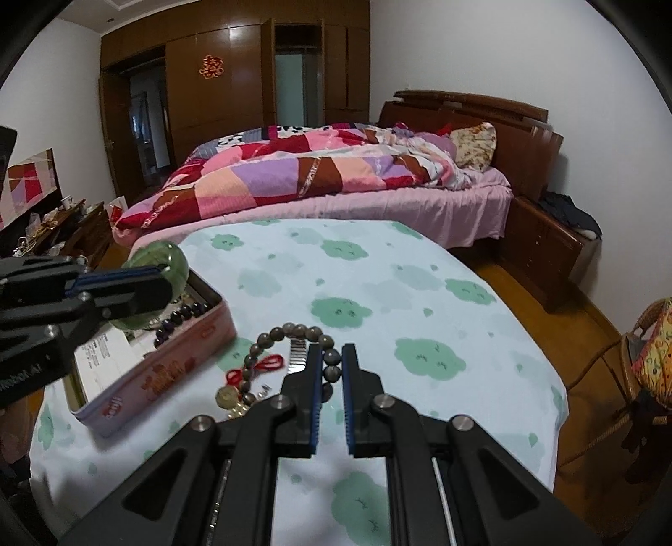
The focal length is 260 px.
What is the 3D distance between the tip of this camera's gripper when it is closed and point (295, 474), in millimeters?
103

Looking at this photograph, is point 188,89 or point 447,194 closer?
point 447,194

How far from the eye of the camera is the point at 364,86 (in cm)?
265.0

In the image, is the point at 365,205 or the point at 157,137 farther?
the point at 157,137

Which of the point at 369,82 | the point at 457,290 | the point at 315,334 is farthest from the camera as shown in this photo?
the point at 369,82

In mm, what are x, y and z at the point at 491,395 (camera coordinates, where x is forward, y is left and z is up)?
(180, -145, -96)

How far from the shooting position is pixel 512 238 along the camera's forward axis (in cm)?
119.1

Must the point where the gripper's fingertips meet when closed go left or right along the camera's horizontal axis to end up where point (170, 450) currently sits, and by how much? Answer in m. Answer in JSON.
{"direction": "left", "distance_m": 0.045}

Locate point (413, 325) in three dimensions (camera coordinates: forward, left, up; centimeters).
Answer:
(25.5, -8.8, -4.0)

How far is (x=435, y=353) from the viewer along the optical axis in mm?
226

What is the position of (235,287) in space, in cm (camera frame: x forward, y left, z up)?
(31.2, 11.7, -0.1)

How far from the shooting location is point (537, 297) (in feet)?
3.566

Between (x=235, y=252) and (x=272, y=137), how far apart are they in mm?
1770

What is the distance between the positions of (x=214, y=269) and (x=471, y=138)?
5.550 ft

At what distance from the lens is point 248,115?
2.511 m

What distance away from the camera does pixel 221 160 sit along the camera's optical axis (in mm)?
992

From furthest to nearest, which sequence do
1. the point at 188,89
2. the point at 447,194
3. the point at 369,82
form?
the point at 369,82 → the point at 188,89 → the point at 447,194

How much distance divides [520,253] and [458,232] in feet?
1.504

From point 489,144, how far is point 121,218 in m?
1.965

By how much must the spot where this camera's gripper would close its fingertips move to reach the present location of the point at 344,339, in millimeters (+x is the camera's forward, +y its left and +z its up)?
(118, -15, -14)

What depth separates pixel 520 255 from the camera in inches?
45.71

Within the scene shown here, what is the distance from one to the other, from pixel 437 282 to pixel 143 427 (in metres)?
0.359

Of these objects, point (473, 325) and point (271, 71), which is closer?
point (473, 325)

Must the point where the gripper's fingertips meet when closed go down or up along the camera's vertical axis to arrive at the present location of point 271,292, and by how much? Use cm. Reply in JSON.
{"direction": "up", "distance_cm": 2.9}

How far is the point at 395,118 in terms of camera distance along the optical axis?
2125 millimetres

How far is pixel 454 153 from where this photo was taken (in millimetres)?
1280

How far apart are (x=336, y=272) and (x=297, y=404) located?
25.5 cm
